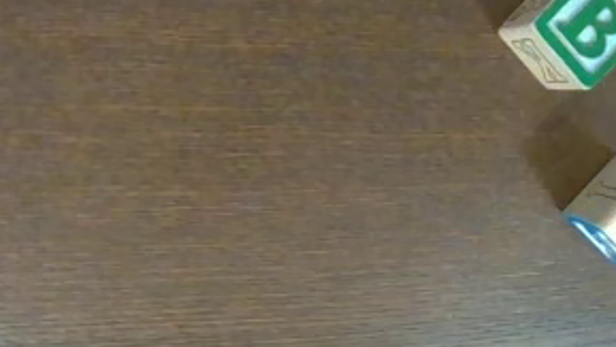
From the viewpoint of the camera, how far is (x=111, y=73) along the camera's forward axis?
9.54 inches

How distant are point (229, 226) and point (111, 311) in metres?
0.054

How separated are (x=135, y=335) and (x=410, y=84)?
13.6cm

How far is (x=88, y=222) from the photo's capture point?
24.7 centimetres

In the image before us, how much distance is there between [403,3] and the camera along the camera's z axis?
0.816 ft

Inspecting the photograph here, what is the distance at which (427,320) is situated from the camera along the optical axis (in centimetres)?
26.3

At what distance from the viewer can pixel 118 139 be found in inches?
9.65

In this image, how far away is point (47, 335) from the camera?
0.822 feet

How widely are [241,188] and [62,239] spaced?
0.218 ft

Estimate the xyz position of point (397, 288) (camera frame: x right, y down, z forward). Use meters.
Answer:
(0.034, 0.044, 0.261)

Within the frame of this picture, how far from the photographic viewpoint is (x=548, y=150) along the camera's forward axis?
26.0cm

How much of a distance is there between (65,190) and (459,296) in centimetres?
15.1

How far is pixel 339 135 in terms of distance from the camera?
0.252 metres

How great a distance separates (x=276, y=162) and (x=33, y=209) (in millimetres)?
87

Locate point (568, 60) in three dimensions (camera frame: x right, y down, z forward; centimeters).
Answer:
(8.3, -3.6, 22.4)

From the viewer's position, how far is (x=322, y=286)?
25.8 cm

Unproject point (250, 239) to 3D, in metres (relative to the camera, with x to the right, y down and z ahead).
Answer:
(-0.021, 0.025, 0.253)

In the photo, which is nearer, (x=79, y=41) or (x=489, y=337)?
(x=79, y=41)

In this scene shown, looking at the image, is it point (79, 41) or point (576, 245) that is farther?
point (576, 245)

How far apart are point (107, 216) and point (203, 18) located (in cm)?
7.7
